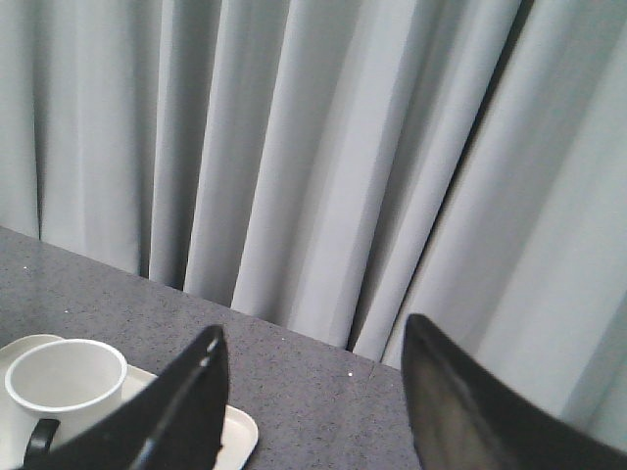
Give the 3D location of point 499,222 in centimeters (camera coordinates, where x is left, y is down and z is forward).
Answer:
(-23.9, -0.1, 61.5)

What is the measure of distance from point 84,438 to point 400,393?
2.014 feet

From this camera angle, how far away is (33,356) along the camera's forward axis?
432mm

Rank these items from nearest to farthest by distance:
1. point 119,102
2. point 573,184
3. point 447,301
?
point 573,184, point 447,301, point 119,102

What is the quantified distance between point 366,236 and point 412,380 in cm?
55.3

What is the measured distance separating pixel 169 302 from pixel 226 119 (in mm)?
281

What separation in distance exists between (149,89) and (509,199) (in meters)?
0.520

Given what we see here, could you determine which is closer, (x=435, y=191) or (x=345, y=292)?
(x=435, y=191)

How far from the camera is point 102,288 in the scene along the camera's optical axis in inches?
28.16

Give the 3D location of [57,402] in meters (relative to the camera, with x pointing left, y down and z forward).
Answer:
(0.230, 0.163, 0.442)

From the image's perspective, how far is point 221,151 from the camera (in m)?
0.688

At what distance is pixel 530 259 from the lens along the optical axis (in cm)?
63.4

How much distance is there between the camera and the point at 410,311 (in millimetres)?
655

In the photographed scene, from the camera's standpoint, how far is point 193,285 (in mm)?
765

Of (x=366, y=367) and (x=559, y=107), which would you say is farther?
(x=366, y=367)

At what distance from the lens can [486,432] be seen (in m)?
0.067

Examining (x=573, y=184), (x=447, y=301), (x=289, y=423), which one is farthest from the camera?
(x=447, y=301)

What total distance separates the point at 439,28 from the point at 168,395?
1.966ft

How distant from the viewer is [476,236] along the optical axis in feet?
2.008

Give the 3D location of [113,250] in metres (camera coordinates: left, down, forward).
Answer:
(0.315, 0.042, 0.774)

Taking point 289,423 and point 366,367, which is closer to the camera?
point 289,423

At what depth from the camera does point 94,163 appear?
730 millimetres

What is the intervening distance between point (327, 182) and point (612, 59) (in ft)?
1.179
